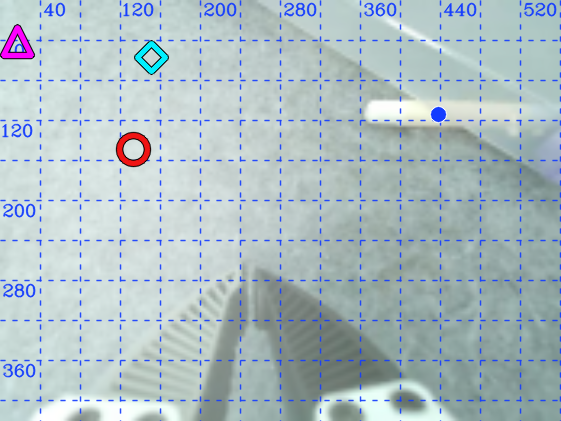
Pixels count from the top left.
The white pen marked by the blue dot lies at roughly 6.4 inches from the camera.
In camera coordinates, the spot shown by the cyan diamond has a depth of 7.0 inches.
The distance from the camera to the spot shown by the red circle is 6.6 inches.
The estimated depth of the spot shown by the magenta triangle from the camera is 7.0 inches.
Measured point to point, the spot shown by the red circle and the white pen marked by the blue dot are 5.0 inches apart.
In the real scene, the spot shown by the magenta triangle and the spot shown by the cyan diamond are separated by 2.4 inches, point to point.
